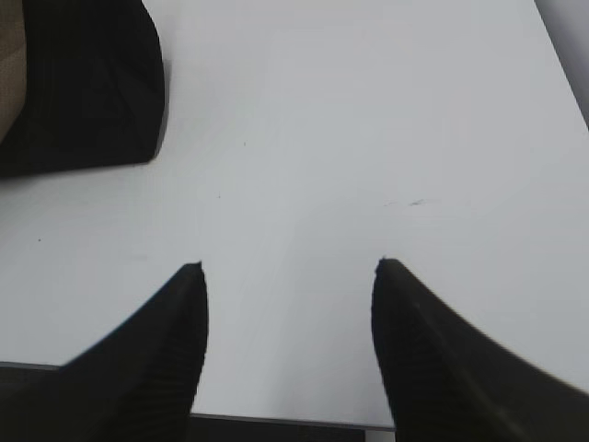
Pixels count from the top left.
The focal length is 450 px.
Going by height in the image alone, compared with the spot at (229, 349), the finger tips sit higher.
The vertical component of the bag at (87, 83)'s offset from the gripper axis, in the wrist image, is 0.4 in up.
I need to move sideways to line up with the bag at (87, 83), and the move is 6.2 in left.
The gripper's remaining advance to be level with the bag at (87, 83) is 10.8 in.
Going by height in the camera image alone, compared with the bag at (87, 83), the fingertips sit lower.
